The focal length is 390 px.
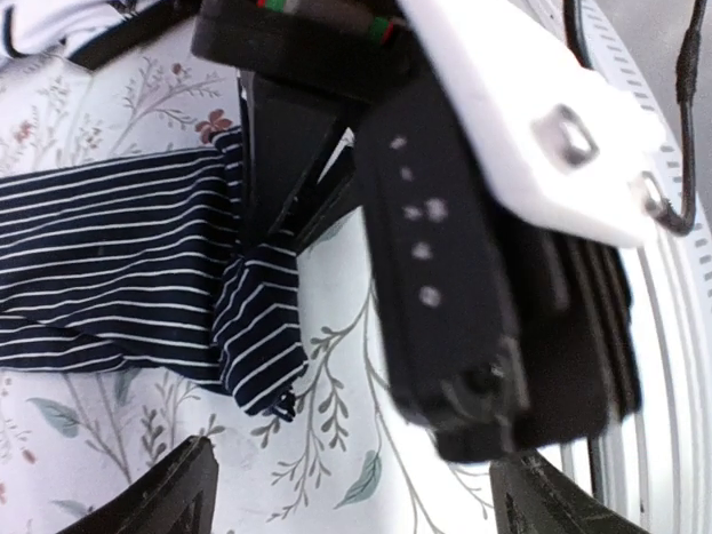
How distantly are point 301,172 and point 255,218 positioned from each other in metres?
0.025

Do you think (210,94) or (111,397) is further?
(210,94)

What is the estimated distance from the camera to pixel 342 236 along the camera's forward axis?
0.161 m

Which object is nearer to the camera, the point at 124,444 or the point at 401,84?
the point at 401,84

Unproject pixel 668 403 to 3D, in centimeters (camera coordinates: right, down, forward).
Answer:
(17.2, 7.5, 15.9)

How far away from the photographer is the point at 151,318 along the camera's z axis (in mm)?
130

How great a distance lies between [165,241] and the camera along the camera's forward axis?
139 millimetres

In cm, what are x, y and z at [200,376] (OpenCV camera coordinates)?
(-5.7, 4.0, 13.1)

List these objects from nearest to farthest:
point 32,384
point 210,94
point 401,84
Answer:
point 401,84 → point 32,384 → point 210,94

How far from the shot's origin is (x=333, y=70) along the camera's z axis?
0.077m

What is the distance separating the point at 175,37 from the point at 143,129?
6.5 cm

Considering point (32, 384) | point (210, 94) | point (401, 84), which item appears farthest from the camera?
point (210, 94)

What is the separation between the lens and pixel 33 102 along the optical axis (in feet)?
0.527

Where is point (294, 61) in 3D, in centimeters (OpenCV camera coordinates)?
(-1.3, -4.3, 7.3)

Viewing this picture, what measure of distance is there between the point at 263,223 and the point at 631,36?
0.325 metres

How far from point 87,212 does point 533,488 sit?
0.600 feet

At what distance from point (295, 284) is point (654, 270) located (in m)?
0.192

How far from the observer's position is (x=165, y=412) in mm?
136

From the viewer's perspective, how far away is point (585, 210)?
0.033 metres

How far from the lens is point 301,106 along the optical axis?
0.267 feet

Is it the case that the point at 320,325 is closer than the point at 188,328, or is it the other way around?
the point at 188,328

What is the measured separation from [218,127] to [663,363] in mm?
261

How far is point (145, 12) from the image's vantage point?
0.162 m
